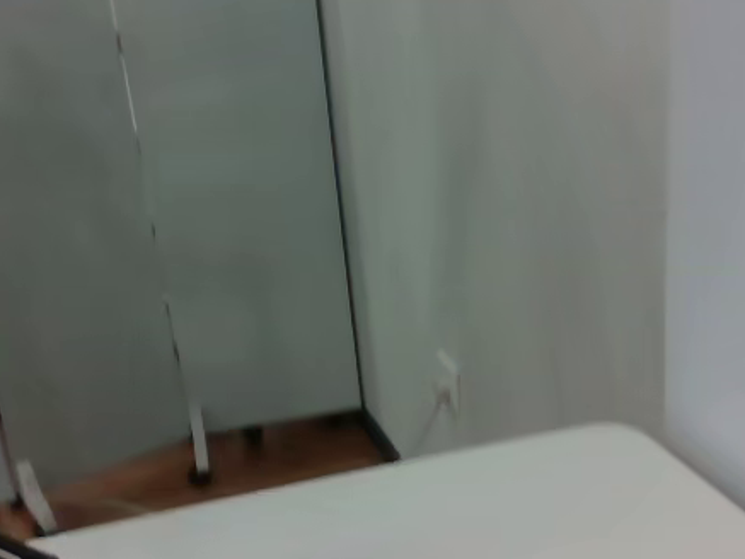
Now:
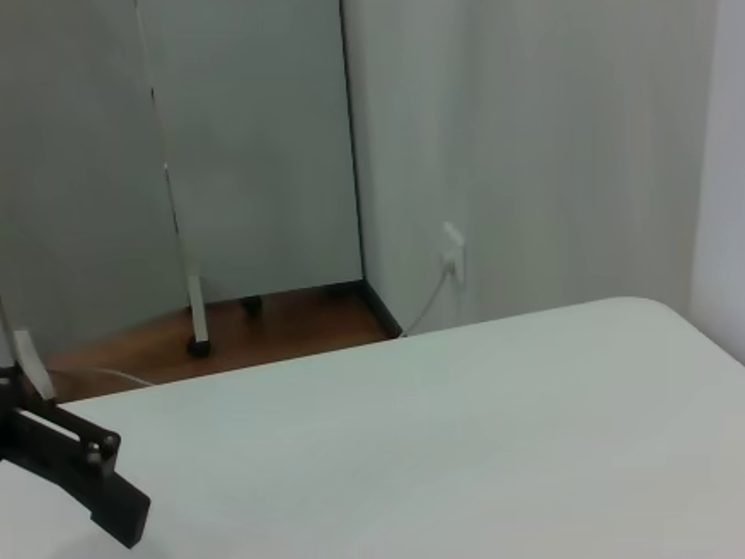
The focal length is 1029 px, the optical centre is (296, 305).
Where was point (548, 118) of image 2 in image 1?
[526, 251]
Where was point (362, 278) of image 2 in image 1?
[361, 405]
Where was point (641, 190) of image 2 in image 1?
[615, 318]
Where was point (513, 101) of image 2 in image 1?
[495, 235]
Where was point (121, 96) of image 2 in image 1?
[124, 233]
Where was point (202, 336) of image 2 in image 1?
[202, 465]
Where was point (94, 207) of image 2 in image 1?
[97, 339]
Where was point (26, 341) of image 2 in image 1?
[28, 474]
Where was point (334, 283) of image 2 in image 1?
[333, 411]
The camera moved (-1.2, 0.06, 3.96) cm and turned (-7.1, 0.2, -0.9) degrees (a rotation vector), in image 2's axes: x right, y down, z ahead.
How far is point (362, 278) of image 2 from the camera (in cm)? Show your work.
In image 1: (361, 405)
Lens distortion: small
Without the rotation = (361, 405) rotated by (7.1, -0.2, 0.9) degrees = (357, 278)
Disparity in x = 357 - 362 = -5 px, too small to triangulate
Depth by eye ≈ 213.8 cm
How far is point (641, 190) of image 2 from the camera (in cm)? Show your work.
In image 1: (615, 318)
Lens distortion: small
Without the rotation = (615, 318) rotated by (7.1, -0.2, 0.9) degrees = (614, 195)
Disparity in x = 614 - 641 = -27 px
Pixels from centre = 614 - 296 = 318 px
Depth = (focal length * move right - pixels from centre * move ahead) / disparity = (1029 * (-1.2) - 318 * 3.96) / (-27) = (-1234.8 - 1259.28) / (-27) = -2494.08 / (-27) = 92.4 cm
